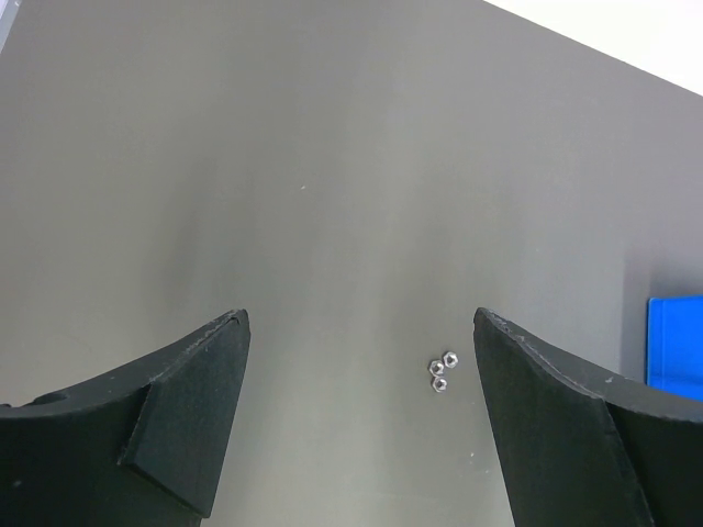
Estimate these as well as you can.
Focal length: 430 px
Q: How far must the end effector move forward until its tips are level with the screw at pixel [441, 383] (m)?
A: 0.087
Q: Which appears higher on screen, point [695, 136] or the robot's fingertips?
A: Point [695, 136].
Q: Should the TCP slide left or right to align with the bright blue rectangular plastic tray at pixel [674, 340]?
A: right
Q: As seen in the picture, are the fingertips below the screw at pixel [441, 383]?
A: No.
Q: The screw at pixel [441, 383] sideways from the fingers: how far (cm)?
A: right: 7.4
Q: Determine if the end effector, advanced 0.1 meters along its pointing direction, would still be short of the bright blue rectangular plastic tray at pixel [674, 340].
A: Yes.
